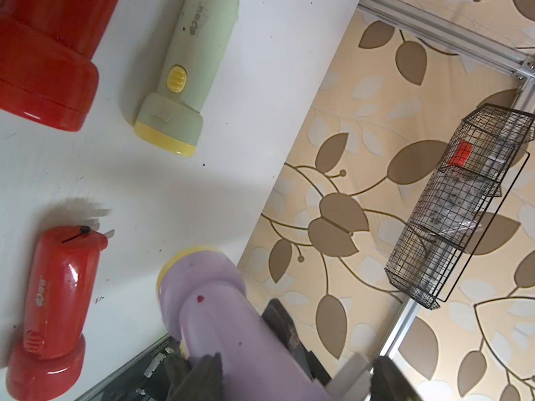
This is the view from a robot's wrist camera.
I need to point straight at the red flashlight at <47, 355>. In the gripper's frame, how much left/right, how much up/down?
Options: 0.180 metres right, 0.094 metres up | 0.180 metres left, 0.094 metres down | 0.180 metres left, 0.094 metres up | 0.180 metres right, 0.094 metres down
0.180 metres left, 0.094 metres down
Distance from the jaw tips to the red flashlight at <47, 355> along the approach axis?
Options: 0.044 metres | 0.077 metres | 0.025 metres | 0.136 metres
0.077 metres
